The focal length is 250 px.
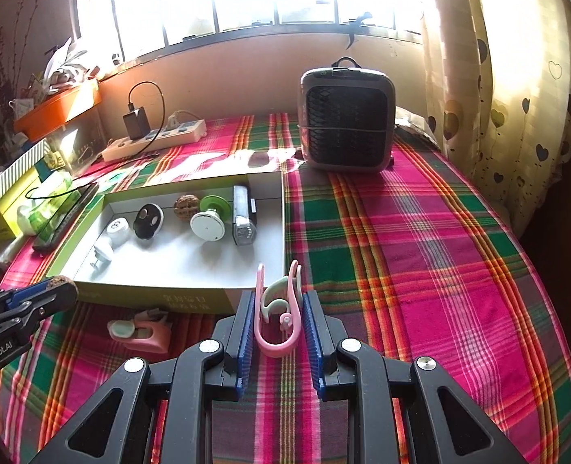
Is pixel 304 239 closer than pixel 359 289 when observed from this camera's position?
No

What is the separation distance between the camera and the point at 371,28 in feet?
1.334

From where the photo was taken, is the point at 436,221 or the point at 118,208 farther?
the point at 118,208

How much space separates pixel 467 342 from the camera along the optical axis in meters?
0.139

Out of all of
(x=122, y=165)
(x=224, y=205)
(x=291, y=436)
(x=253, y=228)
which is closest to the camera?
(x=291, y=436)

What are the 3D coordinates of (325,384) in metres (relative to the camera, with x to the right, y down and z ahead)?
(0.013, 0.046, 0.065)

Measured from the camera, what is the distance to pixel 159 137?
433 mm

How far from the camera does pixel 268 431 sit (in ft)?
0.377

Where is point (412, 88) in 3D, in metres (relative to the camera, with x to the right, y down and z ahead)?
(0.314, -0.350, 0.482)

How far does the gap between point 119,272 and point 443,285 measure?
30.3 centimetres

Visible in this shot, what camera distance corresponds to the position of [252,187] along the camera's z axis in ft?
0.867

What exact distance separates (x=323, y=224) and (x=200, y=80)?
502 millimetres

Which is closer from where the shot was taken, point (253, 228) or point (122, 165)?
point (253, 228)

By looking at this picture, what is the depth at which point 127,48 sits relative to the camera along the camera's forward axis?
0.430 m

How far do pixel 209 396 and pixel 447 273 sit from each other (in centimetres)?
21.0

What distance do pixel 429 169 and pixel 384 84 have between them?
156 millimetres

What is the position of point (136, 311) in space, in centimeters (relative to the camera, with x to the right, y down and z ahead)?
(-12.7, 6.9, 18.0)

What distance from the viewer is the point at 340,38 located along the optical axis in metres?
0.425

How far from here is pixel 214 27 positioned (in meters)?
0.424

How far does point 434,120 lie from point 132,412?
0.568 m

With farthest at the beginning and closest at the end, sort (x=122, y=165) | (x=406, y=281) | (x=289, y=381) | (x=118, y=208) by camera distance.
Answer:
(x=122, y=165) → (x=118, y=208) → (x=406, y=281) → (x=289, y=381)

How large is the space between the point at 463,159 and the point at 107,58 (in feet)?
2.918

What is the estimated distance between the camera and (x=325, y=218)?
0.251 metres
